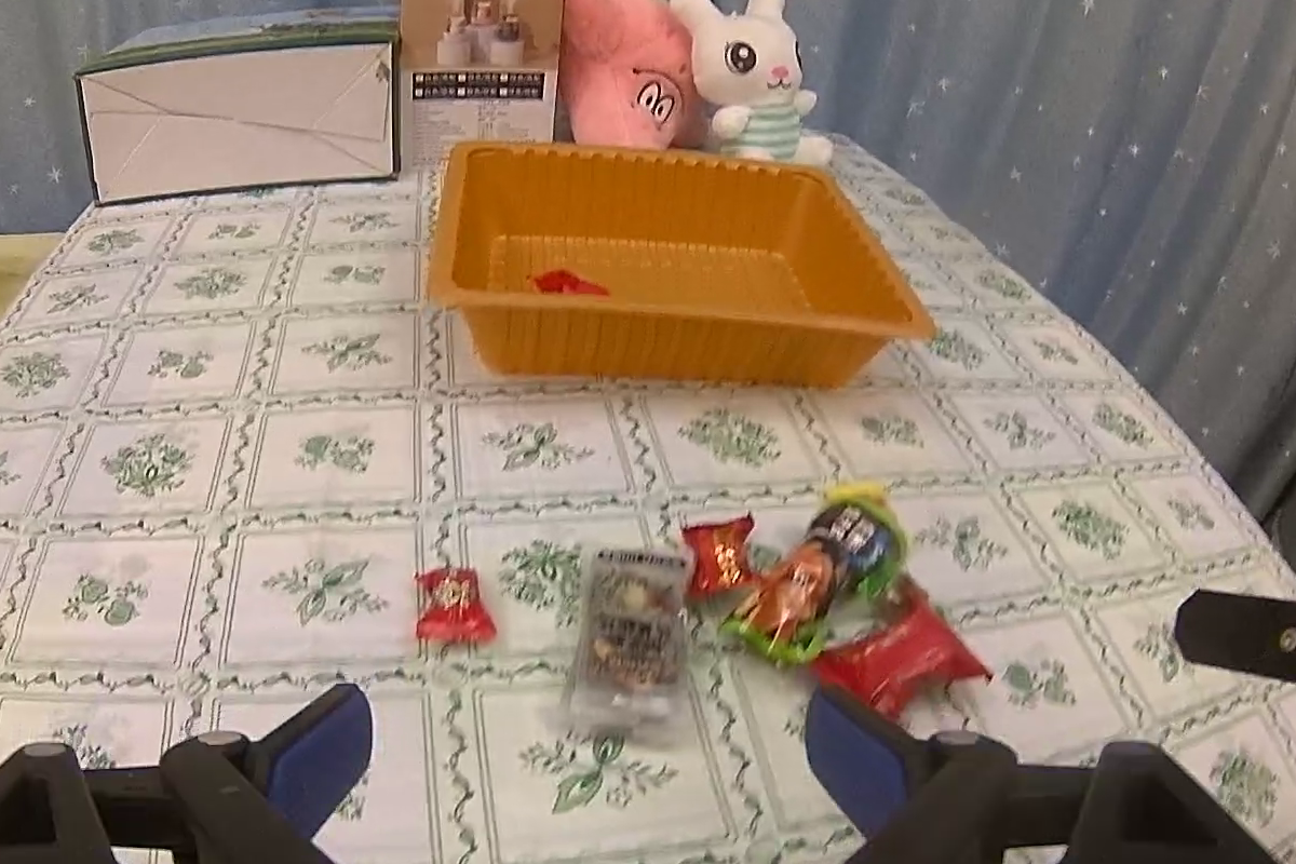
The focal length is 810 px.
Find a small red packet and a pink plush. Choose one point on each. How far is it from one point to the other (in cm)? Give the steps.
Small red packet: pixel (454, 604), depth ≈ 30.2 cm
Pink plush: pixel (630, 71), depth ≈ 62.1 cm
Difference in the image plane ≈ 41.6 cm
Depth difference = 62.1 - 30.2 = 31.9 cm
Straight-line distance = √(difference in the image plane² + depth difference²) = √(41.6² + 31.9²) = 52.4 cm
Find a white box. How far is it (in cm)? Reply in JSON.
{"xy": [241, 115], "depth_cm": 54.8}
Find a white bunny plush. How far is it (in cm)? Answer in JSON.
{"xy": [752, 71], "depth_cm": 59.9}
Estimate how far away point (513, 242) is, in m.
0.537
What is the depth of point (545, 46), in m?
0.582
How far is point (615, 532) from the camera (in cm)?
35.8
